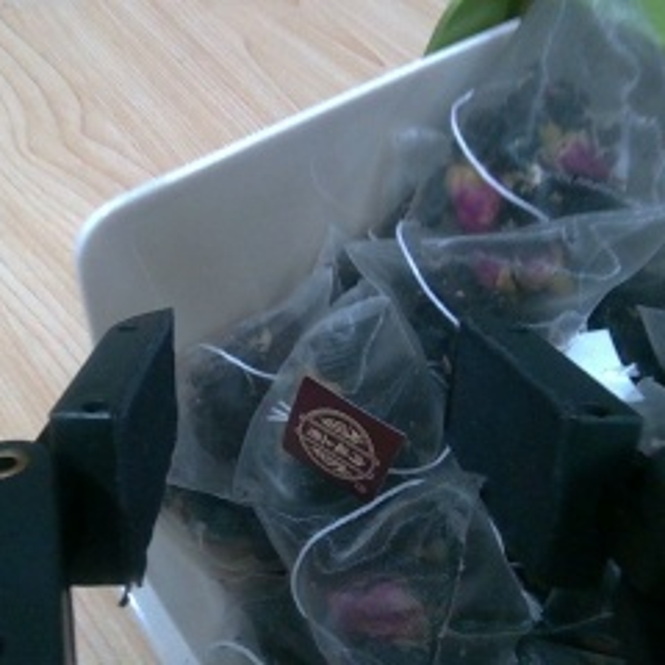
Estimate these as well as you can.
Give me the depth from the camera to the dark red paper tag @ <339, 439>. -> about 10.6 centimeters
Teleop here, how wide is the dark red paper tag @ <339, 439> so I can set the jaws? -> about 1.9 centimeters
